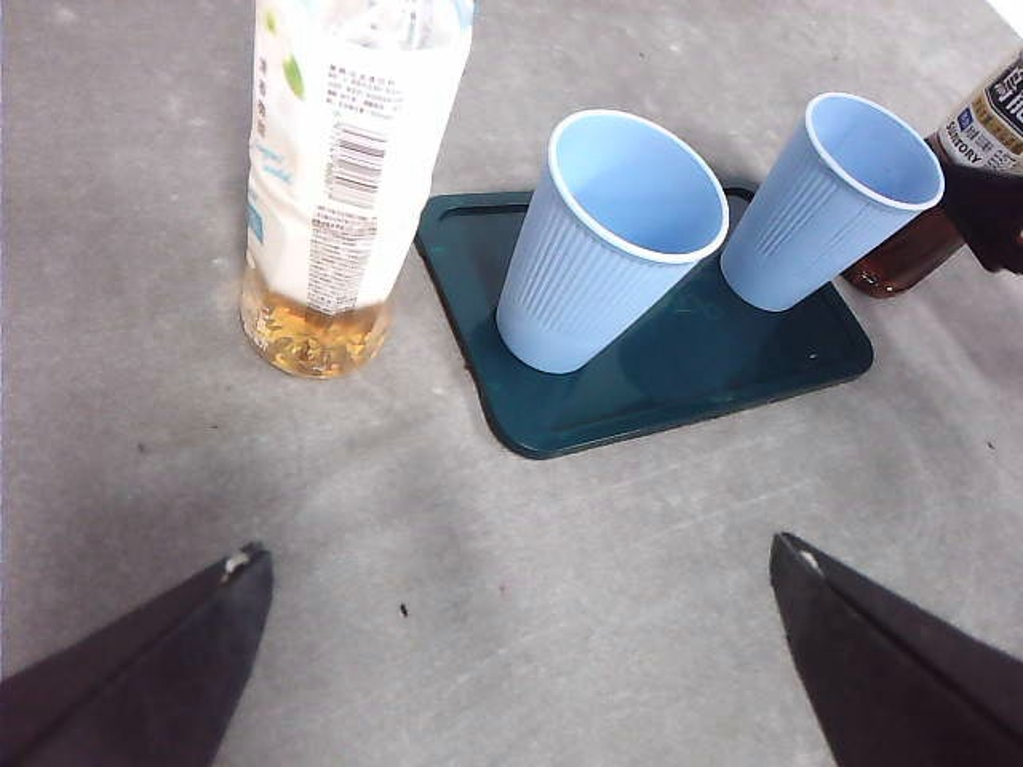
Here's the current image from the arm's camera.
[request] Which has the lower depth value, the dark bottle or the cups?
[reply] cups
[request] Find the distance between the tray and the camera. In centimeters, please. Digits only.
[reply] 39.7
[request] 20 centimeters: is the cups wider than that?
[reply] no
